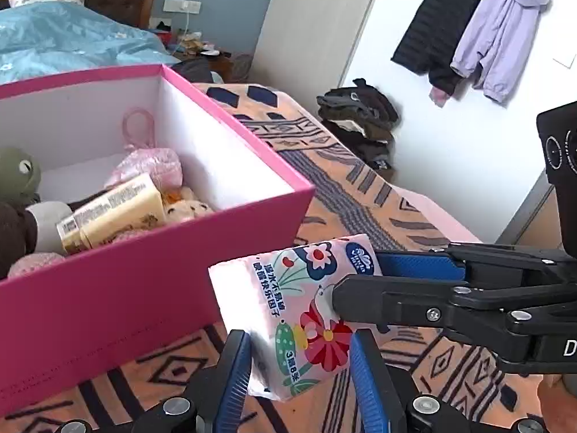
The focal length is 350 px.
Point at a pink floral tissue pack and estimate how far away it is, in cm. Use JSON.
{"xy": [276, 296], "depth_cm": 12.0}
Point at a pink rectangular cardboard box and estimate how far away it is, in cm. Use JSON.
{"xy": [34, 335], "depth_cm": 12.6}
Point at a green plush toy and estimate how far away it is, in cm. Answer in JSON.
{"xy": [8, 175], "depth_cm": 20.1}
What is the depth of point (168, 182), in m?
0.281
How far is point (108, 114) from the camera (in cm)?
30.5
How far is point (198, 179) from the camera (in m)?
0.314
